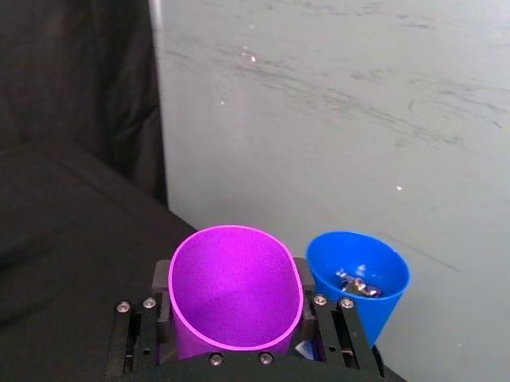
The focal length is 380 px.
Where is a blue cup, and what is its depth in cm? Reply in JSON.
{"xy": [364, 257], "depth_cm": 26.3}
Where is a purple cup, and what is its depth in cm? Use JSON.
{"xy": [235, 286], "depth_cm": 17.0}
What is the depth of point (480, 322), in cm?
53.5
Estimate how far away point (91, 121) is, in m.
0.884
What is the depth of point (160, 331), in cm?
13.8
